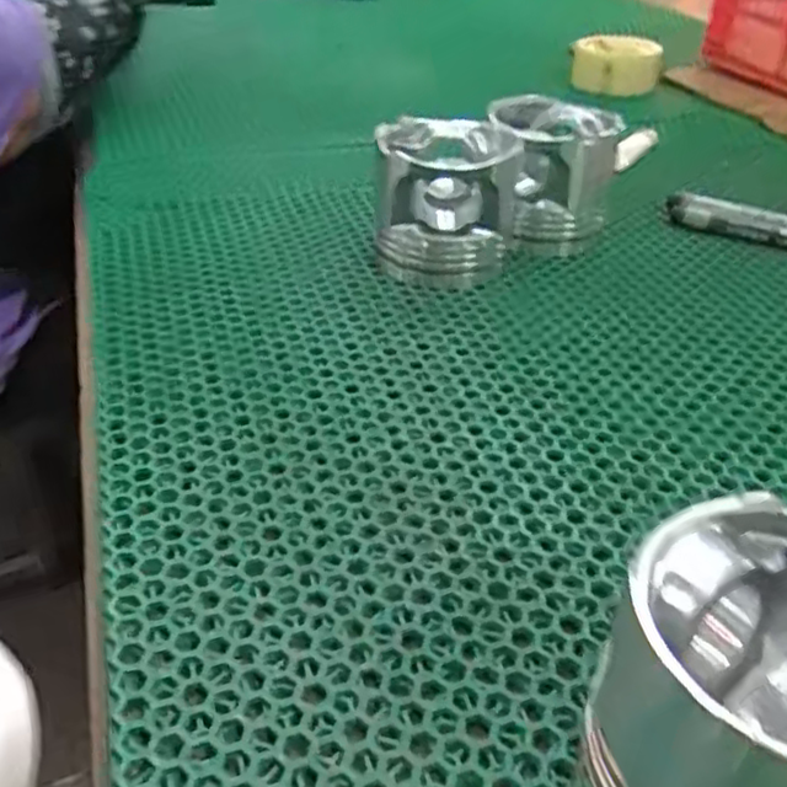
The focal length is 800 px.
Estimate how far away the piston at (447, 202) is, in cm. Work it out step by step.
Edges: (447, 119), (447, 288)
Actual size ≈ 11.7 cm
Size in the image = 288 - 119 = 169 px
Depth = focal length * actual size / size in the image = 800 * 11.7 / 169 = 55.4 cm
